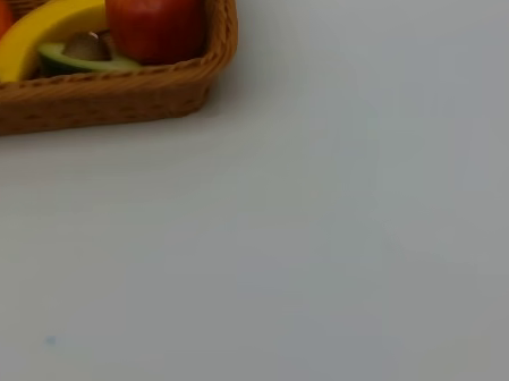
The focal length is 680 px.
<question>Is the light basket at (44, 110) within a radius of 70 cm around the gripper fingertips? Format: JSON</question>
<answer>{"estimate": true}</answer>
